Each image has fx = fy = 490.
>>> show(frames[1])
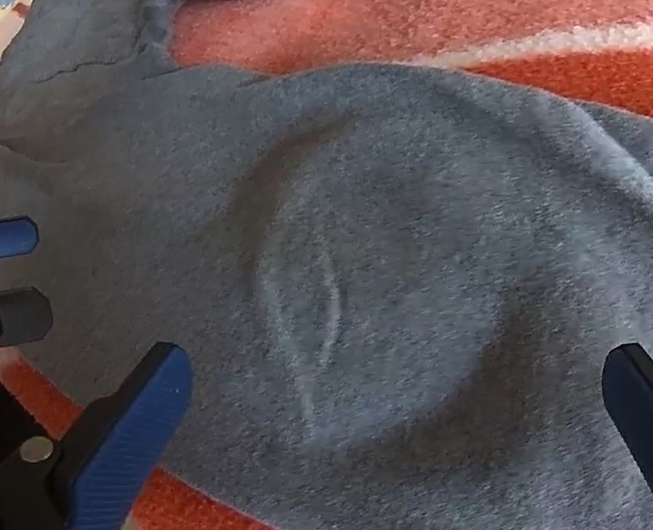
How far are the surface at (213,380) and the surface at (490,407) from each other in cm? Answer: Approx. 10.8 cm.
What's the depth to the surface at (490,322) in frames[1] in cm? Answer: Approx. 15.1 cm.
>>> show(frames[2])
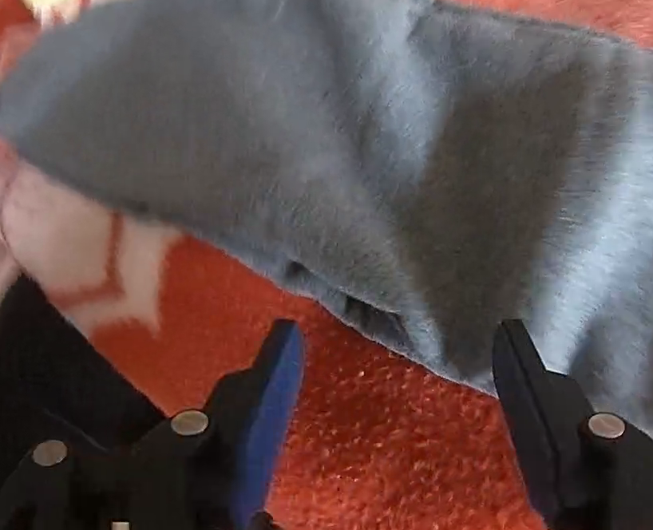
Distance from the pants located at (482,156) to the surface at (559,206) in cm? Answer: Approx. 4.5 cm.
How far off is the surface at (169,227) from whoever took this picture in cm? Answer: Approx. 27.8 cm.
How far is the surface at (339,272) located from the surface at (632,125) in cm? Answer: Approx. 13.3 cm.
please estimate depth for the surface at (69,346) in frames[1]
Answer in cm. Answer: Approx. 24.5 cm.
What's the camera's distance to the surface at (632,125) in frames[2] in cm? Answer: Approx. 16.3 cm.
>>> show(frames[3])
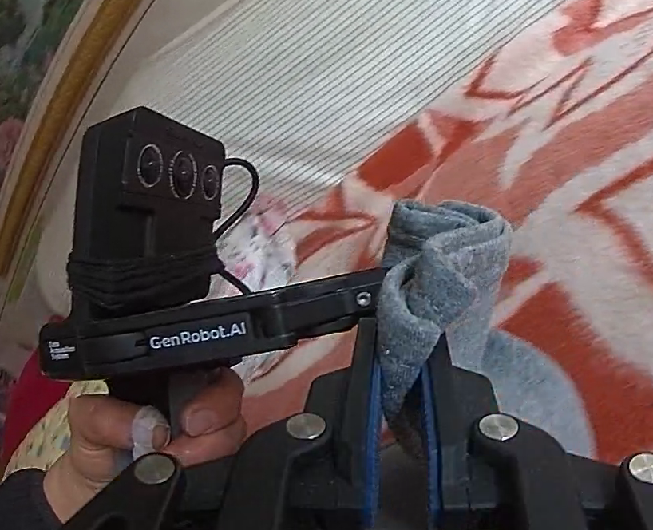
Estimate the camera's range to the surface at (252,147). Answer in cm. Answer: Approx. 75.0 cm.
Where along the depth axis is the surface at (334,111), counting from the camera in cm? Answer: Approx. 69.9 cm.
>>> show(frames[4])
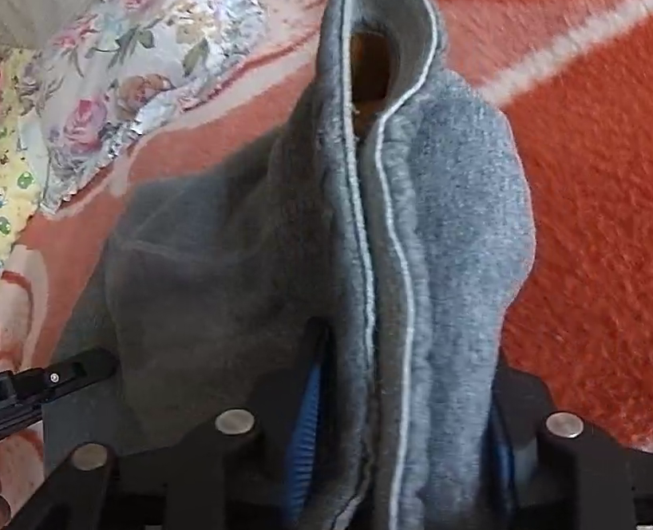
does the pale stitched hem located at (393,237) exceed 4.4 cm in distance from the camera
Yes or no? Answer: Yes.
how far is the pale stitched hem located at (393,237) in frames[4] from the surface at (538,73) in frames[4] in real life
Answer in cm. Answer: Approx. 16.9 cm.
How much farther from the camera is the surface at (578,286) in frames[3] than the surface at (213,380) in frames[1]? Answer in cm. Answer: 12.1 cm.
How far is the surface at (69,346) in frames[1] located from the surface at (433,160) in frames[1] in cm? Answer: Approx. 21.4 cm.
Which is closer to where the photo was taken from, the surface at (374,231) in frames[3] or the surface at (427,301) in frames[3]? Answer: The surface at (427,301) in frames[3].
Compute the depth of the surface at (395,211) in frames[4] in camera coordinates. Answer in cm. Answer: Approx. 10.1 cm.
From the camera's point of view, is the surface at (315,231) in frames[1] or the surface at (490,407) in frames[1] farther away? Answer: The surface at (315,231) in frames[1].
